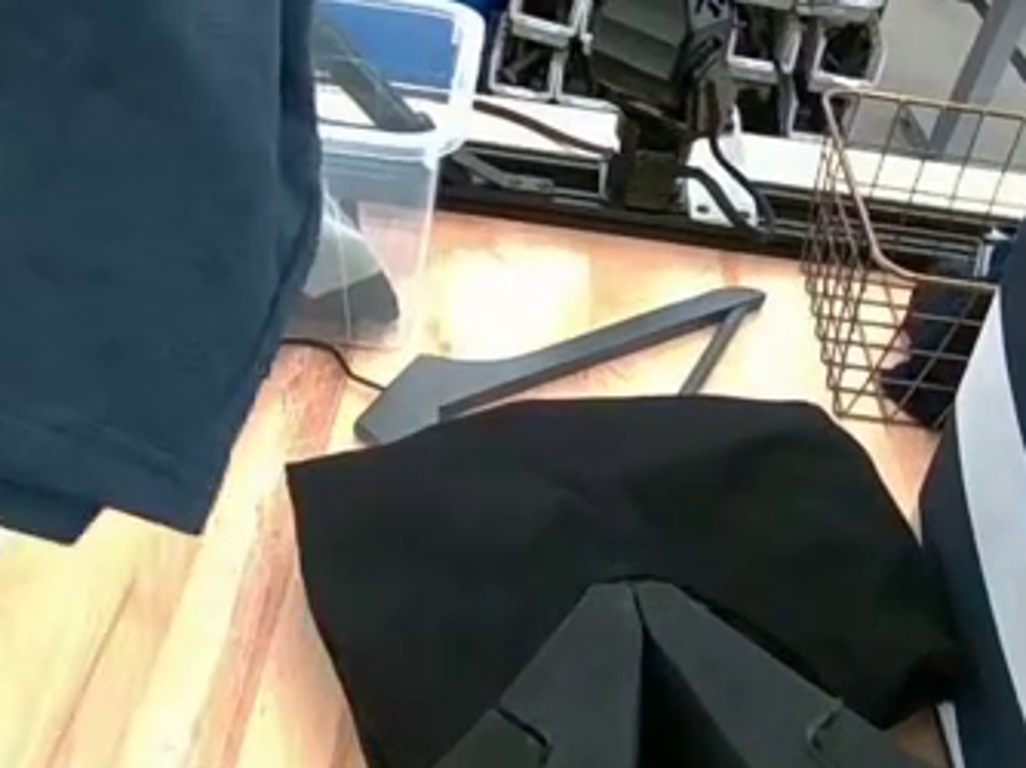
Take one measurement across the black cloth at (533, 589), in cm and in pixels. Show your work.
Real size ≈ 26.9 cm
Edge pixels: (317, 624), (906, 531)
Apparent size = sqrt((906 - 317)^2 + (624 - 531)^2) = 596 px
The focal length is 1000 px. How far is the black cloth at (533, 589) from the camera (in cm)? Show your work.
Depth = focal length * real size / apparent size = 1000 * 26.9 / 596 = 45.1 cm
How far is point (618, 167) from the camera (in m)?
0.719
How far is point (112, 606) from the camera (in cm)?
45.7
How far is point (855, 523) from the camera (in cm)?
46.0
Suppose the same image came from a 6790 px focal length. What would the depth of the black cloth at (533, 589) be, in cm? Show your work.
Depth = focal length * real size / apparent size = 6790 * 26.9 / 596 = 306.5 cm
